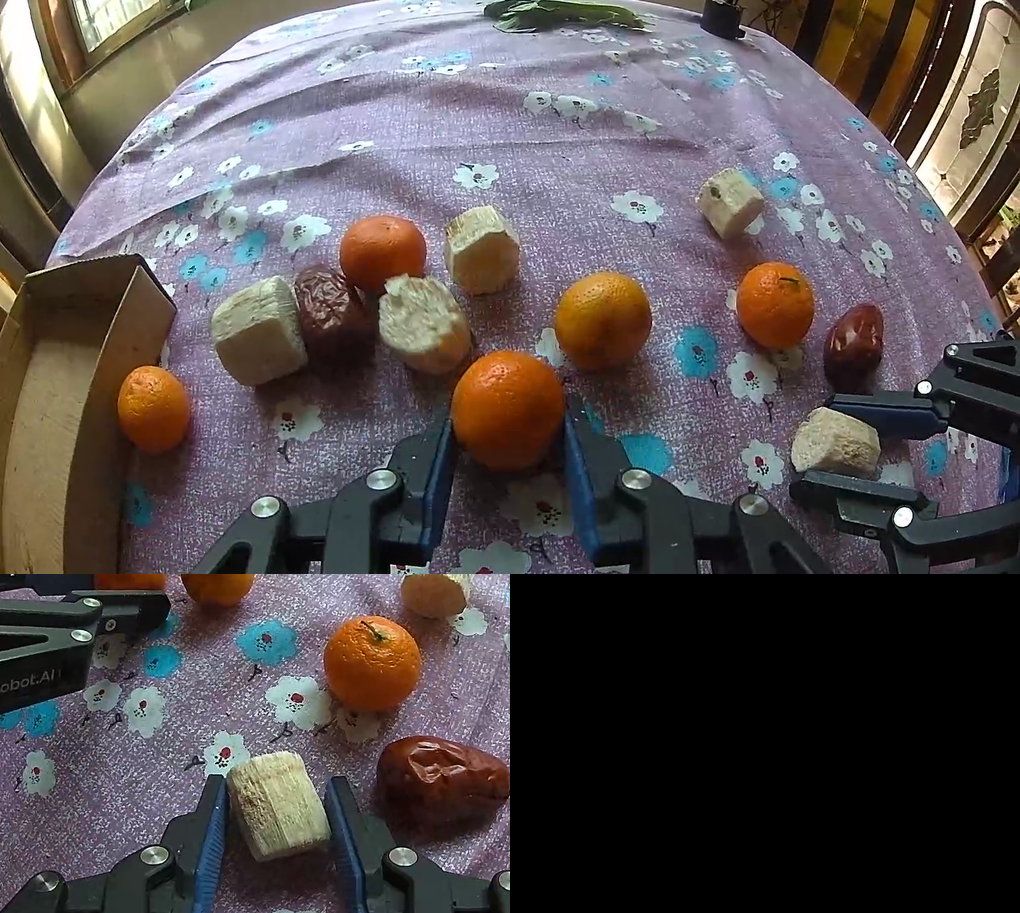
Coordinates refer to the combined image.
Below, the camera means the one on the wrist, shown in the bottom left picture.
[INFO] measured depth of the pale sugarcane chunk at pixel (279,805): 4 in
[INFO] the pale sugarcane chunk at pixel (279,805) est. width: 1 in
